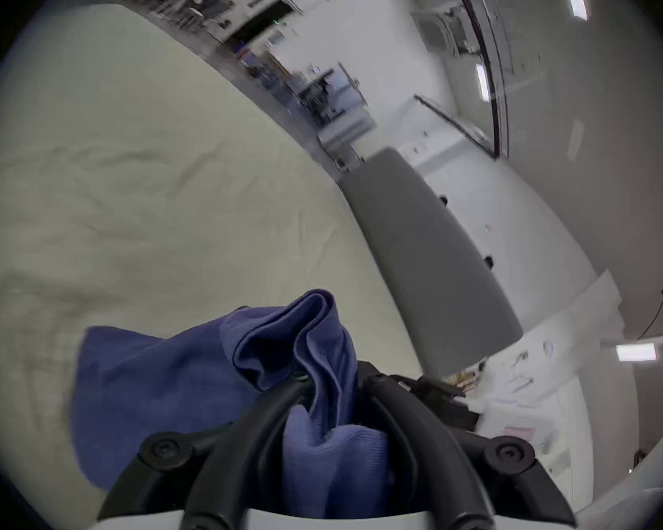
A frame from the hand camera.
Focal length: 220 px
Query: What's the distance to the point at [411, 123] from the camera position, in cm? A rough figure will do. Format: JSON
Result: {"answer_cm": 721}
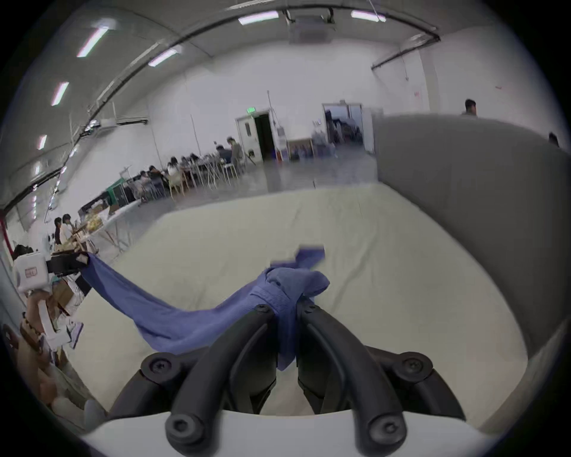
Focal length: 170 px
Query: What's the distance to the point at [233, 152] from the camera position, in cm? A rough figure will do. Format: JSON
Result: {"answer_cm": 483}
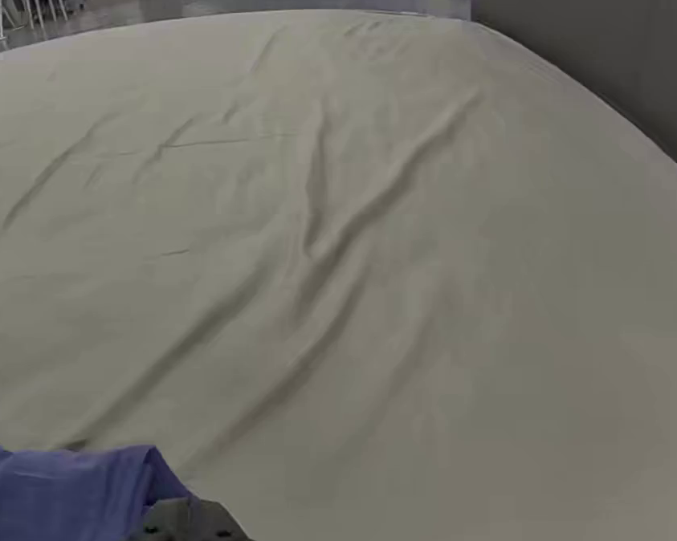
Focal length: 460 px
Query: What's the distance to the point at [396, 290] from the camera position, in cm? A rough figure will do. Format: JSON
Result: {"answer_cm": 37}
